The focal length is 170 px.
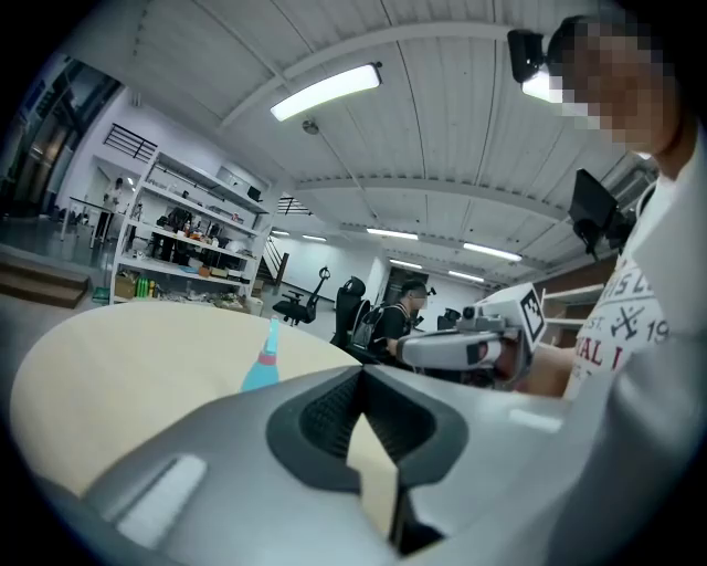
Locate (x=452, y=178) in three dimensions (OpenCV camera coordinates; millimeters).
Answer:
(1324, -1467, 1925)

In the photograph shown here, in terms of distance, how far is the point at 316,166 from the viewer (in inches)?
99.92

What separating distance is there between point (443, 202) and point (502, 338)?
310.2 centimetres

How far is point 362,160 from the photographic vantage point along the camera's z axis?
2.163m

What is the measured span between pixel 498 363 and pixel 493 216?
3.303 metres

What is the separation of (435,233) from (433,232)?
64mm

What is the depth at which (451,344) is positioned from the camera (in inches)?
5.71

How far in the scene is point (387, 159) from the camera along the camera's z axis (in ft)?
6.604

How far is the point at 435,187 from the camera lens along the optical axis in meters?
2.073

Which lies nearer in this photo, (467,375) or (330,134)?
(467,375)

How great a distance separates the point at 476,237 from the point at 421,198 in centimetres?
168.4

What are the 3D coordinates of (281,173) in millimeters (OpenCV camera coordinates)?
(-1522, -2196, 2794)

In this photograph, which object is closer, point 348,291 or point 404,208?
point 348,291

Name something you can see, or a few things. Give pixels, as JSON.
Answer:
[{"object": "bottle", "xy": [263, 365]}]

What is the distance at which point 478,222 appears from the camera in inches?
104.82

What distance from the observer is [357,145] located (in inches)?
73.82

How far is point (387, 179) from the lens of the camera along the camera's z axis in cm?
238.0

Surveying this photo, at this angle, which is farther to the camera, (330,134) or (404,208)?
(404,208)
